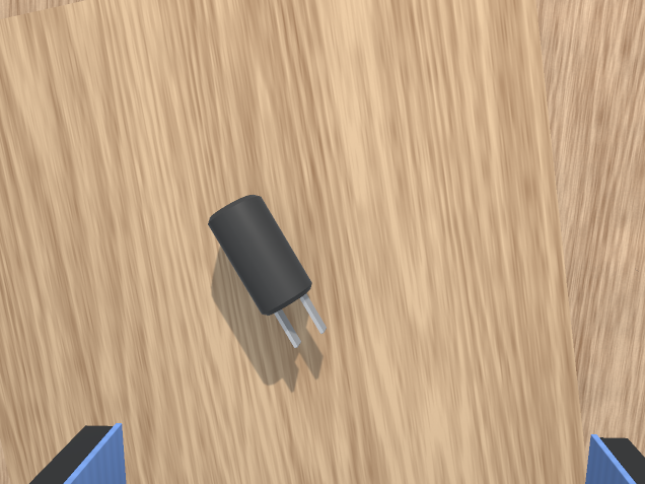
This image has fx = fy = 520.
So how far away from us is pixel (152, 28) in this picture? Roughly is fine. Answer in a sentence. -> Seen from the camera, pixel (152, 28) lies at a depth of 23 centimetres.
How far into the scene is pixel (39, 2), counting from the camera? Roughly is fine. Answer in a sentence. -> From where the picture was taken, pixel (39, 2) is about 24 centimetres away.
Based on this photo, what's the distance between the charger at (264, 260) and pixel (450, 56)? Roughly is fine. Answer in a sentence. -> The Euclidean distance from the charger at (264, 260) to pixel (450, 56) measures 11 centimetres.
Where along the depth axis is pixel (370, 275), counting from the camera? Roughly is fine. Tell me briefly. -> The camera is separated from pixel (370, 275) by 22 centimetres.
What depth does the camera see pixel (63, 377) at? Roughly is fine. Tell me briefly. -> From the lens, pixel (63, 377) is about 26 centimetres away.
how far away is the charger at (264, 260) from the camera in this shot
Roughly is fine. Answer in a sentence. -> The distance between the camera and the charger at (264, 260) comes out to 20 centimetres.
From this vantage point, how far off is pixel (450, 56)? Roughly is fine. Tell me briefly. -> Pixel (450, 56) has a depth from the camera of 20 centimetres.
